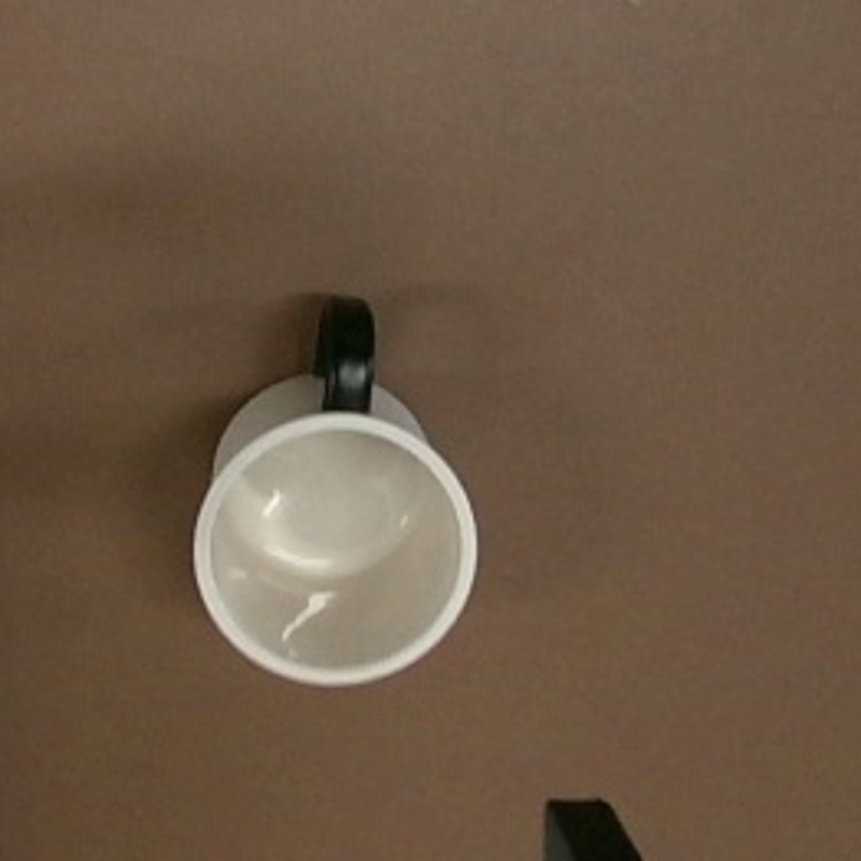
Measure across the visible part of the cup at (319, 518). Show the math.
Real span ~ 11.1 cm
Edge pixels: (256, 398), (399, 669)
Apparent span = sqrt((399 - 256)**2 + (669 - 398)**2) = 306 px
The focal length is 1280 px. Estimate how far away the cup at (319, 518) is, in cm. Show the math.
Depth = focal length * real span / apparent span = 1280 * 11.1 / 306 = 46.4 cm
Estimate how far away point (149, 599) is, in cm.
52.2
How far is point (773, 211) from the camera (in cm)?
48.2
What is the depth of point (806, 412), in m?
0.498
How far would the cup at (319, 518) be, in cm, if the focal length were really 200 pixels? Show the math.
Depth = focal length * real span / apparent span = 200 * 11.1 / 306 = 7.3 cm
